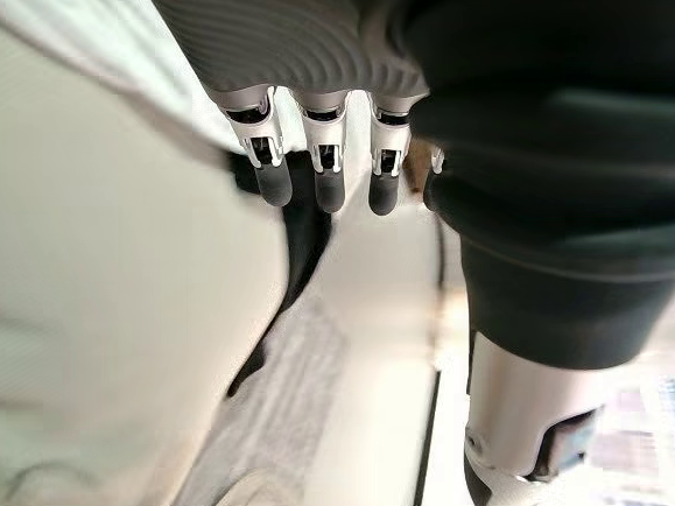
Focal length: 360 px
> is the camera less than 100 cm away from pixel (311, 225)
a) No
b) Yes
b) Yes
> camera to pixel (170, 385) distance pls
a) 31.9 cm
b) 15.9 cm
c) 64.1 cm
a) 31.9 cm
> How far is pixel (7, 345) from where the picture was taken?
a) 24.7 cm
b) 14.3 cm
a) 24.7 cm
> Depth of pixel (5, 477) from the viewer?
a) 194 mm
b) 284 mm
b) 284 mm
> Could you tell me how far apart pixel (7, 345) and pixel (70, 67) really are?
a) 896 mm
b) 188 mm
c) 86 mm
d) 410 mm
b) 188 mm
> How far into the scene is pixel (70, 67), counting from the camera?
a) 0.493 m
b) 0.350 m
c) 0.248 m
c) 0.248 m
